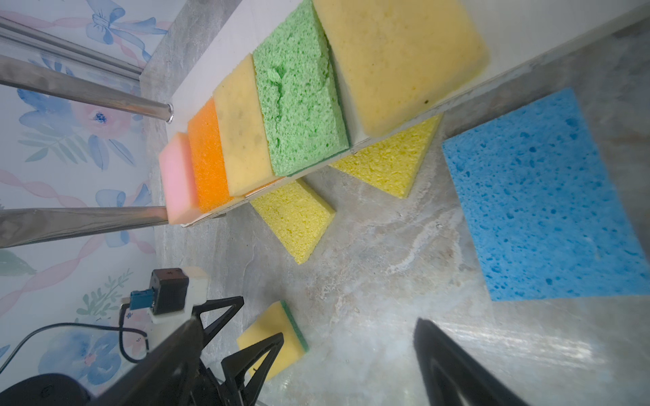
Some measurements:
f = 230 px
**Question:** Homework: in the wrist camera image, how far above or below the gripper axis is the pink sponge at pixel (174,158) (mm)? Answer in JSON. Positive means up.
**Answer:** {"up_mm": 2}

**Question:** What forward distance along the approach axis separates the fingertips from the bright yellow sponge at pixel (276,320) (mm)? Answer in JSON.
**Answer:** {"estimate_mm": 142}

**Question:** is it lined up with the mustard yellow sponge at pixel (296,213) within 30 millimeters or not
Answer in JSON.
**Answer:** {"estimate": false}

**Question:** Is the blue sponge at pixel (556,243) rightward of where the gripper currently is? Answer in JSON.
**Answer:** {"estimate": true}

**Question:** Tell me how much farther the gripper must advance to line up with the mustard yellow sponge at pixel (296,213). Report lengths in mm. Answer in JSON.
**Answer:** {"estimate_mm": 184}

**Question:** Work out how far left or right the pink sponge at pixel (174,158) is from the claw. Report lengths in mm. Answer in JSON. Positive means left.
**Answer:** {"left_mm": 185}

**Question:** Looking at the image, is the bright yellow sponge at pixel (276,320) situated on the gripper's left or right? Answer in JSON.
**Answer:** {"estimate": "left"}

